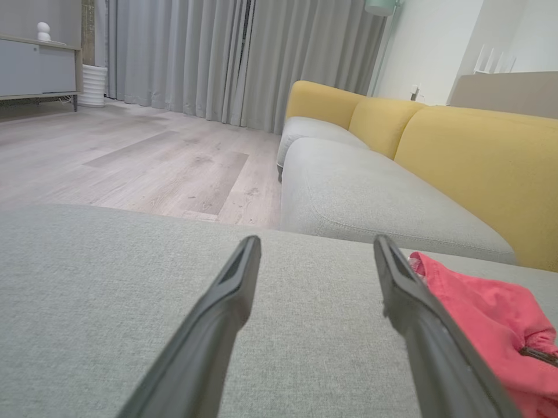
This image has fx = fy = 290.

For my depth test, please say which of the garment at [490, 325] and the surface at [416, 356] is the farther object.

the garment at [490, 325]

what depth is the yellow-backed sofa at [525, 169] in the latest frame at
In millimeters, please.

709 millimeters

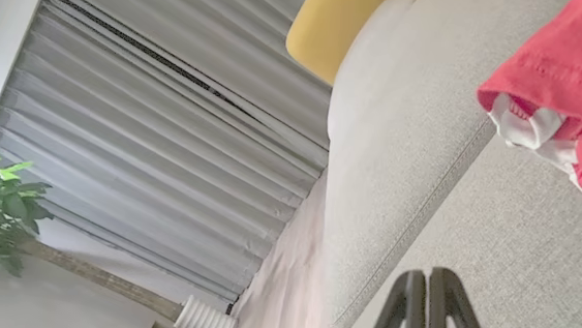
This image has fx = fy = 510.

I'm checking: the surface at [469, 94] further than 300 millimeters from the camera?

yes

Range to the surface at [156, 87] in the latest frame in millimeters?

3809 millimeters

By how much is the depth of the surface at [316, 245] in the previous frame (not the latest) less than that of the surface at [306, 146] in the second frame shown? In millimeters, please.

3408 millimeters

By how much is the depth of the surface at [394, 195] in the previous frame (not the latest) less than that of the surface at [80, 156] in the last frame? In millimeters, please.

3258 millimeters

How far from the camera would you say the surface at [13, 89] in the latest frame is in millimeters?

3913 millimeters

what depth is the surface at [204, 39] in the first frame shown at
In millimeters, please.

3204 millimeters

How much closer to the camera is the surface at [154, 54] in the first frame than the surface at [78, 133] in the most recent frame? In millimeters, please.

658 millimeters

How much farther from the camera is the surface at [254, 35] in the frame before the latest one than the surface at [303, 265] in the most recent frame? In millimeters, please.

575 millimeters

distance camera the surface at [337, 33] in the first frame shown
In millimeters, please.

3178 millimeters

